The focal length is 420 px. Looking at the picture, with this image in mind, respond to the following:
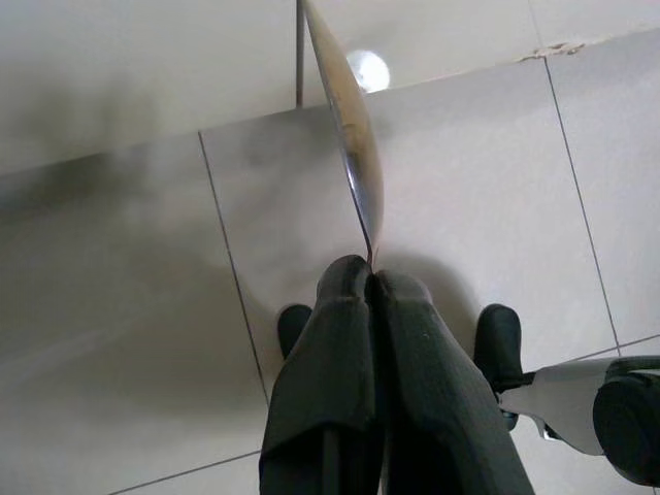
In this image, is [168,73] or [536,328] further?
[536,328]

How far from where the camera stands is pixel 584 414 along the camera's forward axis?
414mm

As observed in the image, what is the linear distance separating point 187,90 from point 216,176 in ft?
0.750

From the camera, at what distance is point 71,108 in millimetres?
407

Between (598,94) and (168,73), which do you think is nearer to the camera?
(168,73)

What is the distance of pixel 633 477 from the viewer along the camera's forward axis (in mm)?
342

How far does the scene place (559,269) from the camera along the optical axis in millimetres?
704

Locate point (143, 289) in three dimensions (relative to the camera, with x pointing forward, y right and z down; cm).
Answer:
(64.7, -29.4, 6.4)

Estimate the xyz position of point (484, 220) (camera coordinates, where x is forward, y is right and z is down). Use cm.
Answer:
(69.3, 25.2, -4.6)

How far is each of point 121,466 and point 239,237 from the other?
1.303 ft

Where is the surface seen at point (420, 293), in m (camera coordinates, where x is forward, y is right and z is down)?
(0.080, 0.017, 0.009)

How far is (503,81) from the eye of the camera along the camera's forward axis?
69.4cm

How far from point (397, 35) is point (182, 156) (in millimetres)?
378

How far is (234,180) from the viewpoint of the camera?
2.152 ft

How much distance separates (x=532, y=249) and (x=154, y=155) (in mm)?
633

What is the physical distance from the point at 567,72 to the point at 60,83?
2.436ft

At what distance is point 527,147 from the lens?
0.699 metres

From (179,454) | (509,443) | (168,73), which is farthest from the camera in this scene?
(179,454)

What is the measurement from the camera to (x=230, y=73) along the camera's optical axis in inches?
16.69

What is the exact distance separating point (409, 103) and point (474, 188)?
175 mm

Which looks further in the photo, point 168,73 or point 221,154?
point 221,154

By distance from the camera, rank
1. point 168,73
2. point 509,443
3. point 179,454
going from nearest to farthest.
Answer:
point 509,443, point 168,73, point 179,454

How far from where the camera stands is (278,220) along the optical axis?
26.01 inches
